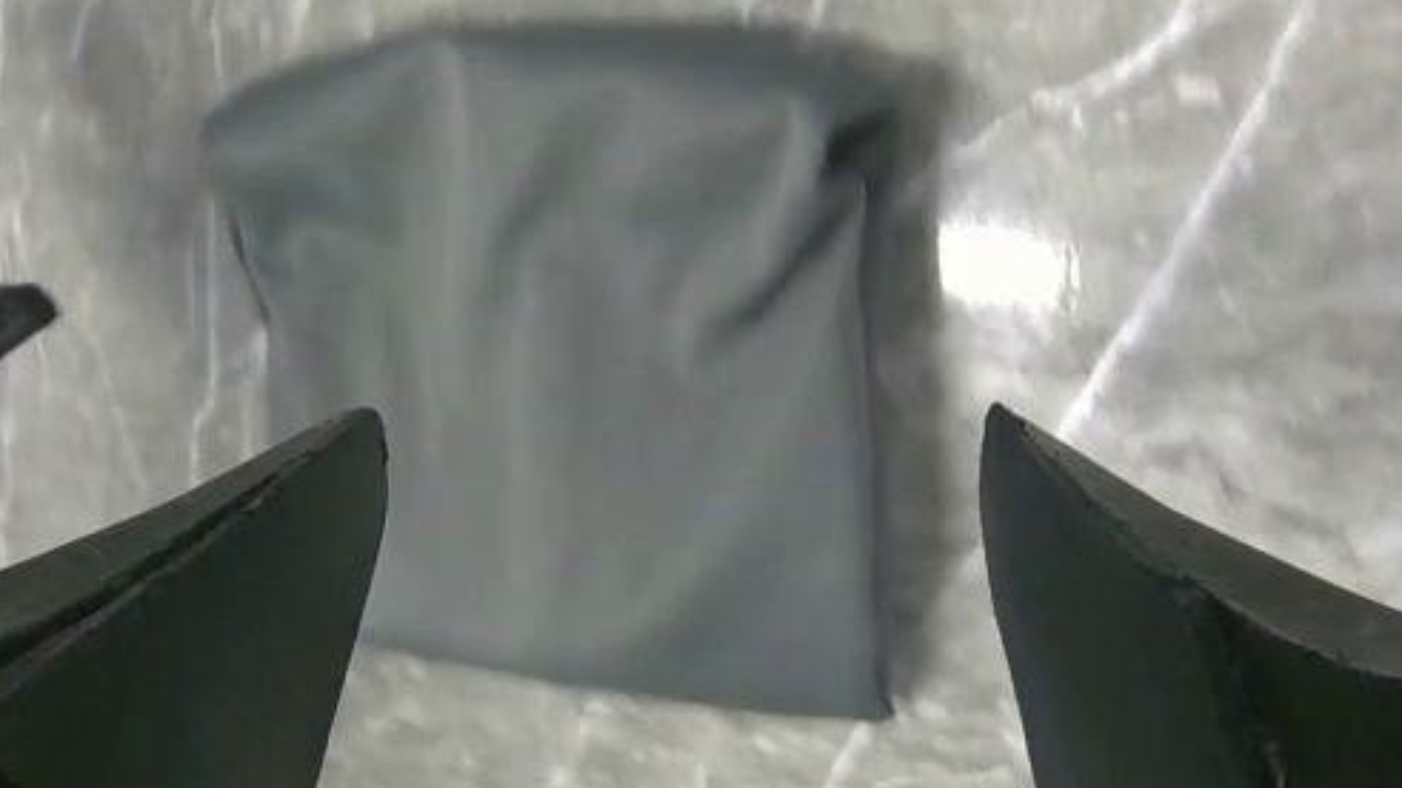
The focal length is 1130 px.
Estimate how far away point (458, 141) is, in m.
0.296
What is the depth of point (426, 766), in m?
0.458
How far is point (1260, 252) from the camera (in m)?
0.235
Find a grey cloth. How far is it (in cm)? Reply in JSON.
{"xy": [583, 249], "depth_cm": 28.8}
